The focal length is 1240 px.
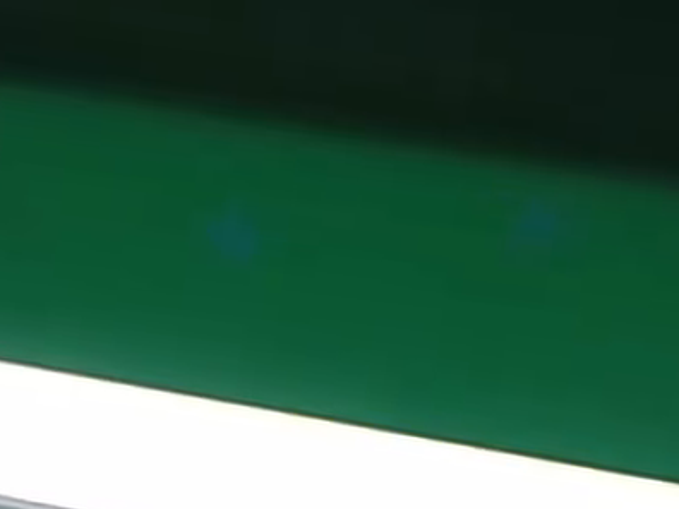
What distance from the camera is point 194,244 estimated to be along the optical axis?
0.41 metres

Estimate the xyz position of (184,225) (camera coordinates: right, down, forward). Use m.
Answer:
(-0.052, -0.010, 0.414)

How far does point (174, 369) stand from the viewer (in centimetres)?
40.9

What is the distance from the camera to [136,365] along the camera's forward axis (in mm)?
405

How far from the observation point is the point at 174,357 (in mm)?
409

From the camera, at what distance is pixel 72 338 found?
394 mm

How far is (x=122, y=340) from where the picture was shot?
1.321ft

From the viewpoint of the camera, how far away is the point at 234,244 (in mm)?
416

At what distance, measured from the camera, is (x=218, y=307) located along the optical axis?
0.41m

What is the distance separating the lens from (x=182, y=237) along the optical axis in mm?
413
